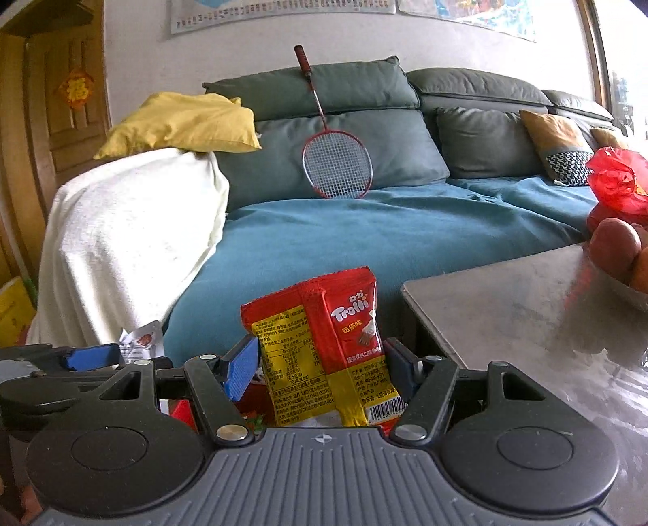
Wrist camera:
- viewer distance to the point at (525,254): 42.1 centimeters
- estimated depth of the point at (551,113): 102.2 centimeters
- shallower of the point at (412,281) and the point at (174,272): The point at (412,281)
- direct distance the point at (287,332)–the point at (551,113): 167.5 centimeters
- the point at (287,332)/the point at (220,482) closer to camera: The point at (220,482)
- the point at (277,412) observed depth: 12.2 centimeters
